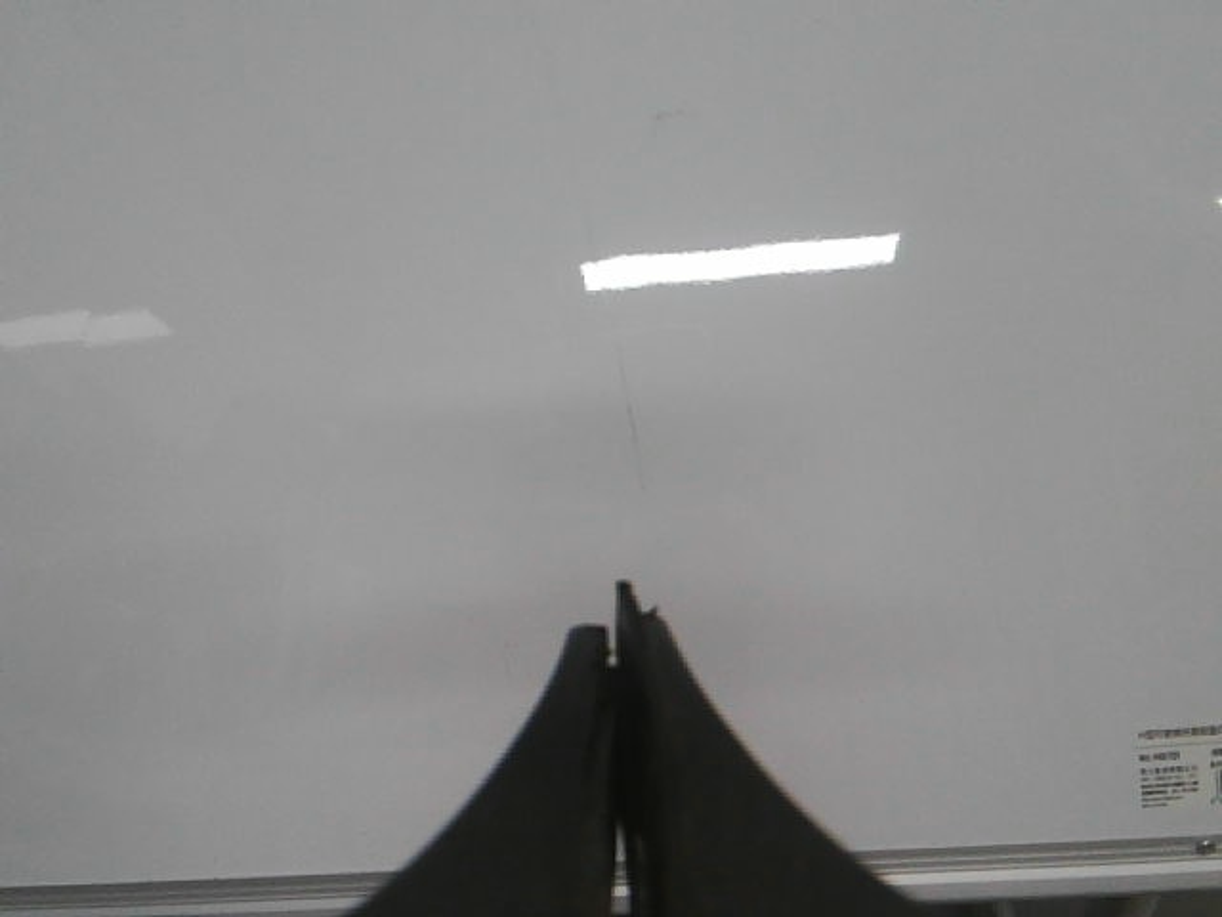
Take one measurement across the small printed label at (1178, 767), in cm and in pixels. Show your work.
True size ≈ 2.7 cm
Endpoints: (1178, 728), (1178, 809)
Apparent size = 809 - 728 = 81 px
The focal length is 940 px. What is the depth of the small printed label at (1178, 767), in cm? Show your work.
Depth = focal length * true size / apparent size = 940 * 2.7 / 81 = 31.3 cm
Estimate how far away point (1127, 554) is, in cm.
30.2
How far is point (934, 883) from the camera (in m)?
0.312
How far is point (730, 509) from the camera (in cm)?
30.7
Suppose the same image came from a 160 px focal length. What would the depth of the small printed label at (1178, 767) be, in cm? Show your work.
Depth = focal length * true size / apparent size = 160 * 2.7 / 81 = 5.3 cm
